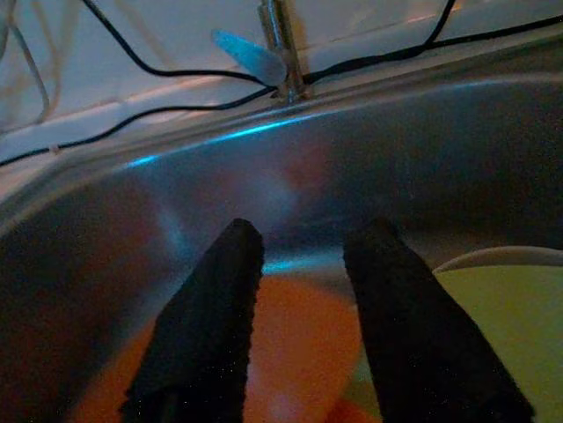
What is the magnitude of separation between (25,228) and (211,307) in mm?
297

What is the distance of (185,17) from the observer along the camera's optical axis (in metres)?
0.354

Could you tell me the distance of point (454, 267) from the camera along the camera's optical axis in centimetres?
26.4

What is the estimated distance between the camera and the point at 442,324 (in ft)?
0.200

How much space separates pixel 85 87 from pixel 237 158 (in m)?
0.220

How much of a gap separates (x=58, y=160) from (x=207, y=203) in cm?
18.4

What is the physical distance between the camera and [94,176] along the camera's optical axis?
1.098 feet

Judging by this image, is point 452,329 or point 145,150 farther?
point 145,150

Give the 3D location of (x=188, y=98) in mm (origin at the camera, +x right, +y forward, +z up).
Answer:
(-107, 396, 122)

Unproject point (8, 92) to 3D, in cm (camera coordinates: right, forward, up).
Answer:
(-32.4, 41.0, 13.3)

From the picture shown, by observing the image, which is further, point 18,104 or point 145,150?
point 18,104

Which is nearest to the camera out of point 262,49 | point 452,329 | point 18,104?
point 452,329

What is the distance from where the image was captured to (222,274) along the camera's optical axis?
0.073m

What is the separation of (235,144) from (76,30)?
0.219 m

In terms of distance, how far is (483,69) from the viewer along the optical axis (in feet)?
0.954

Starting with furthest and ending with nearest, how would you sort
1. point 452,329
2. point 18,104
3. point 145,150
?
1. point 18,104
2. point 145,150
3. point 452,329

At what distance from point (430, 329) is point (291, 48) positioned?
12.42 inches

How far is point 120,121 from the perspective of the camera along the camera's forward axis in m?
0.418

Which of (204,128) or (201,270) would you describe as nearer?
(201,270)

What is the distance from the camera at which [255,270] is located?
0.086m

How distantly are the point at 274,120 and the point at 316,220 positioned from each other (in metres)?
0.107

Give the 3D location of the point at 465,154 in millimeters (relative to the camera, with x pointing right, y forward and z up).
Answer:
(155, 297, 44)

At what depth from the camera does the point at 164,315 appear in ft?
0.226
